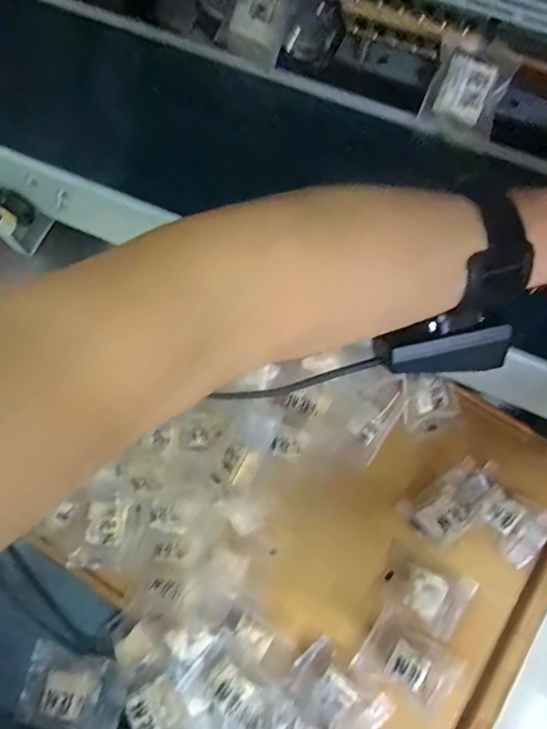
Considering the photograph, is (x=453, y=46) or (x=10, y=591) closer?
(x=453, y=46)

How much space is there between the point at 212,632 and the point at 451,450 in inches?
9.80

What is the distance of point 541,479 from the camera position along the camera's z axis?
1.381ft

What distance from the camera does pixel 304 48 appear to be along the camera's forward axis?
35.6 centimetres

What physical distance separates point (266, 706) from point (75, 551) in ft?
0.63

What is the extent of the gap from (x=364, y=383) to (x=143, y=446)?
0.19 m

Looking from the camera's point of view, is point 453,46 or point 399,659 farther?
point 399,659

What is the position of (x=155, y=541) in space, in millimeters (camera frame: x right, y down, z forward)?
(-95, 142, 386)

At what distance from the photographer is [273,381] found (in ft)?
1.34

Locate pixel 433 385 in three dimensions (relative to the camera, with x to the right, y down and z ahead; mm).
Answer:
(138, 18, 412)

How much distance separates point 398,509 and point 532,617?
13.3cm

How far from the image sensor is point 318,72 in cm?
37.0

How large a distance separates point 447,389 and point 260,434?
0.18 m

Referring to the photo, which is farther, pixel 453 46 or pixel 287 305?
pixel 453 46

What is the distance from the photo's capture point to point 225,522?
383mm

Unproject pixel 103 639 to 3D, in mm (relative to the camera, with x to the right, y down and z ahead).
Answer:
(-137, 223, 388)

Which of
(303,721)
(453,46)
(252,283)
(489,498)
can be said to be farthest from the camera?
(489,498)

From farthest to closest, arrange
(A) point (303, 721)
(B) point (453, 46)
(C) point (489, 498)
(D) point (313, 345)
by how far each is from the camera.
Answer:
(C) point (489, 498) > (A) point (303, 721) > (B) point (453, 46) > (D) point (313, 345)

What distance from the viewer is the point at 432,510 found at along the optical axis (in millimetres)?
398

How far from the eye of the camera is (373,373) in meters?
0.41

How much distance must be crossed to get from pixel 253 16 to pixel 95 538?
40.6cm

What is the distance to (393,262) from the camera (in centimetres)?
19.1

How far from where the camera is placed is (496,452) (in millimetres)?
427
